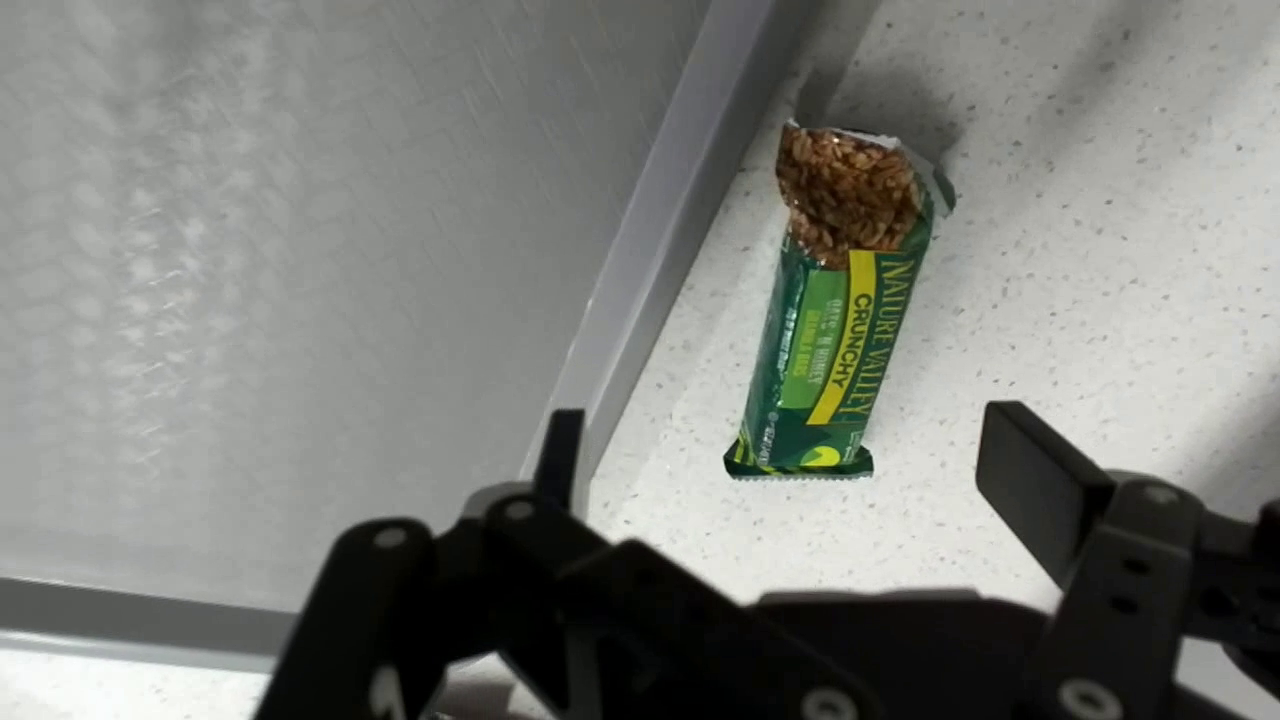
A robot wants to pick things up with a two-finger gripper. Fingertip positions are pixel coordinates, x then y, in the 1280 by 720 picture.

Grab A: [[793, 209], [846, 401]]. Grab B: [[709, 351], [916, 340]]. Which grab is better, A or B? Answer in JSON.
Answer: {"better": "B", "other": "too_narrow"}

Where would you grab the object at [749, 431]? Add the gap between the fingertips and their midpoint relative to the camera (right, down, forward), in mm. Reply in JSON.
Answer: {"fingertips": [[704, 310], [934, 318]], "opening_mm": 83, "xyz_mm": [59, -13, 245]}

